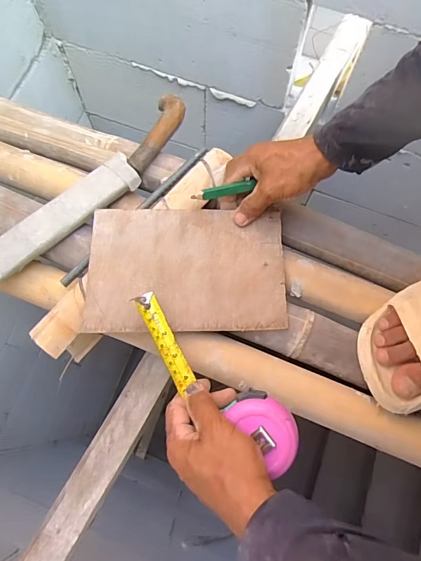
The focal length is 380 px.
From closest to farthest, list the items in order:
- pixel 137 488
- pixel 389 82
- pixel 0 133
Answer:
pixel 389 82 < pixel 0 133 < pixel 137 488

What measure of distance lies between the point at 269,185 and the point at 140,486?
4.476 feet

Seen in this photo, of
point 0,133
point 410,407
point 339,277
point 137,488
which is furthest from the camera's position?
point 137,488

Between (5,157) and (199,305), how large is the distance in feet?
1.162

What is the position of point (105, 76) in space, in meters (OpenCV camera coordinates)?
(-0.231, -0.449, 0.837)

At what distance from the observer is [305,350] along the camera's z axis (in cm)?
47.2

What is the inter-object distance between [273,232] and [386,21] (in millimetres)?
334

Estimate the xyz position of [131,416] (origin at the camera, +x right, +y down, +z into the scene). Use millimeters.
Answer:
(-101, 175, 488)

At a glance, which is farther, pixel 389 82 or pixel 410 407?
pixel 410 407

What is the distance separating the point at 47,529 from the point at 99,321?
0.247 m

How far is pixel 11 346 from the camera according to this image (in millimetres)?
1023

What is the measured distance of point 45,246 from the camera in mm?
463

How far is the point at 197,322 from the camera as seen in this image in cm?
45.1

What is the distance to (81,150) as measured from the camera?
555 mm

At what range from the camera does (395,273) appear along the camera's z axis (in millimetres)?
503

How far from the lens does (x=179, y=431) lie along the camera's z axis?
1.152 feet

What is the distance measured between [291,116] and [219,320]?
15.43 inches

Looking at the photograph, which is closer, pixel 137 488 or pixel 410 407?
pixel 410 407

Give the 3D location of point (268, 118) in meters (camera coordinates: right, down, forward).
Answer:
(0.115, -0.322, 0.758)

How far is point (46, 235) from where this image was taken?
464 millimetres

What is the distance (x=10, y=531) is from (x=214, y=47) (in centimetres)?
93.6

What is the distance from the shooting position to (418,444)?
17.29 inches

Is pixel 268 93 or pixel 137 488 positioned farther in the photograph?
pixel 137 488
